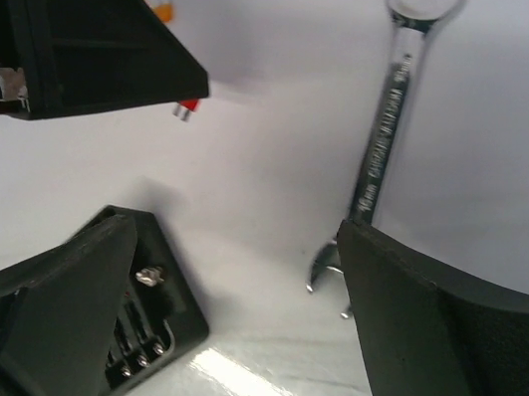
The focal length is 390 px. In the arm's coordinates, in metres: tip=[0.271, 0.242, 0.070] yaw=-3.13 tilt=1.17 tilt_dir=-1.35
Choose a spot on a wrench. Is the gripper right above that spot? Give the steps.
Wrench: pixel (416, 12)
Going straight down, the gripper lands at: (283, 238)
Error right in the picture ~ 0.073 m
Error up in the picture ~ 0.104 m
Picture right, in the arm's axes = (cos(yaw), sin(yaw)) = (cos(-3.13), sin(-3.13)) = (-1.000, -0.012)
Picture up, in the arm's axes = (-sin(yaw), cos(yaw)) = (0.012, -1.000)
Move = error right * picture right + error up * picture up = 0.073 * (-1.000, -0.012) + 0.104 * (0.012, -1.000) = (-0.072, -0.105) m
New position = tip + move = (0.271, 0.242) + (-0.072, -0.105) = (0.199, 0.137) m
Length of the move = sqrt((-0.072)**2 + (-0.105)**2) = 0.127 m
Lined up (within 0.02 m)? 0.127 >= 0.02, so no
